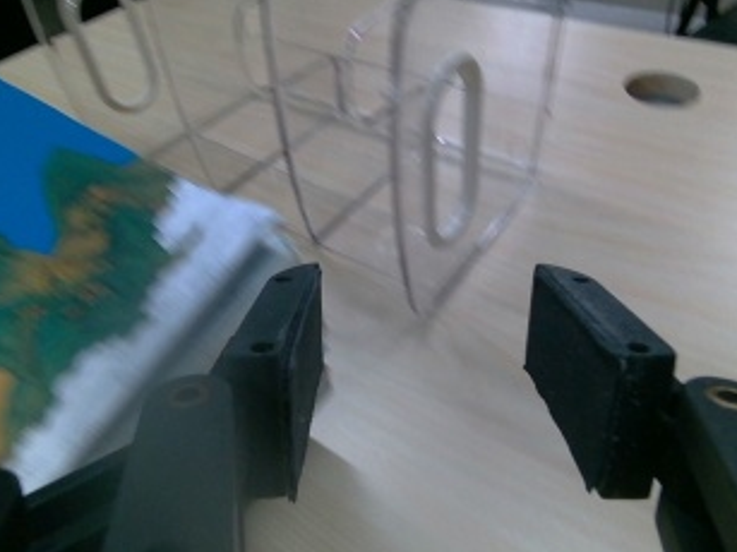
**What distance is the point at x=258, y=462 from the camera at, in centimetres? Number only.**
7.2

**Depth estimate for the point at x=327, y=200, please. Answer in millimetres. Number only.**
313

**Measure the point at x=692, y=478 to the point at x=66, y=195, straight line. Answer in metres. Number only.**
0.190

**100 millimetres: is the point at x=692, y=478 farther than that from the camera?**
nope

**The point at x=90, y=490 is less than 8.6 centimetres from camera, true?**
yep

